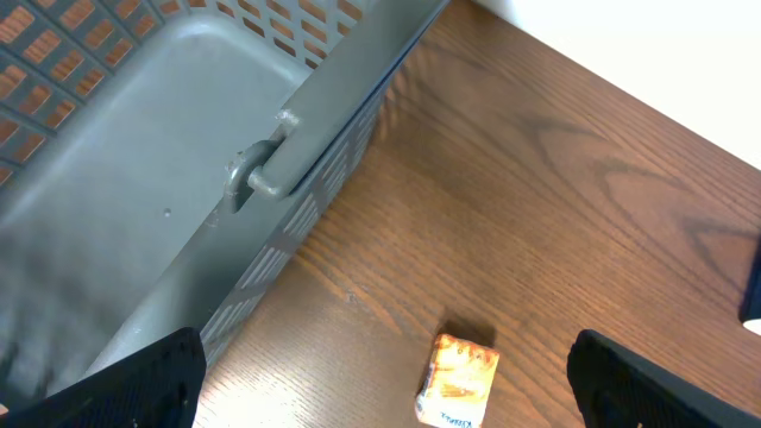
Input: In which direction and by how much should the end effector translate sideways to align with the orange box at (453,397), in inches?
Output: Right: 2.3in.
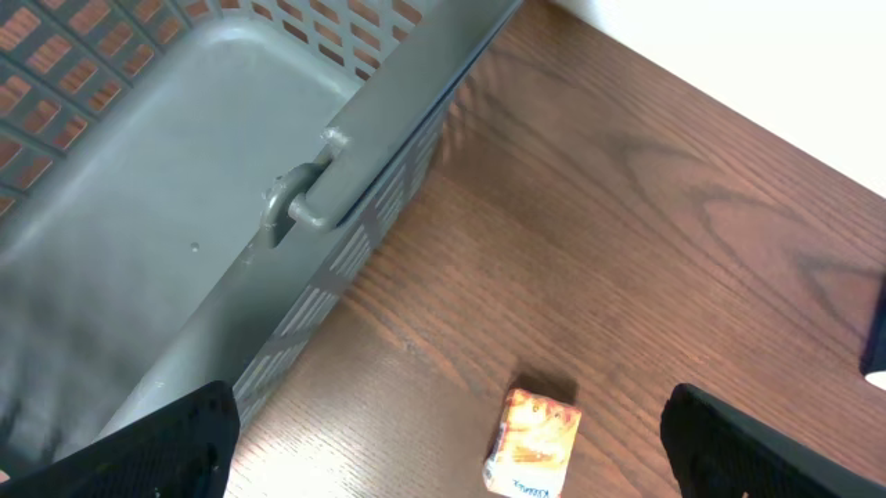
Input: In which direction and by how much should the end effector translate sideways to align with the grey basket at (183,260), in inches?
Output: Left: 8.4in.
